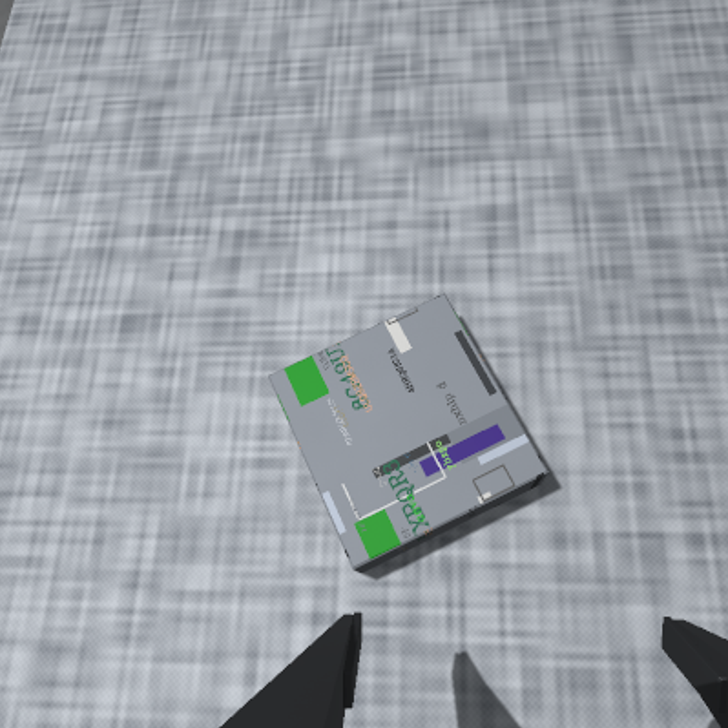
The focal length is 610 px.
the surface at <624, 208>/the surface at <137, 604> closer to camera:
surface at <137, 604>
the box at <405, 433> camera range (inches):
8.9
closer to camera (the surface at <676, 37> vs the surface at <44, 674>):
surface at <44, 674>
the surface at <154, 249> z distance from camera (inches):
12.0
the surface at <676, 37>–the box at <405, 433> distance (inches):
10.0
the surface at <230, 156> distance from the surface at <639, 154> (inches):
7.9
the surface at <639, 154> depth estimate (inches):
11.4
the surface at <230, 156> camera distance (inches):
12.6
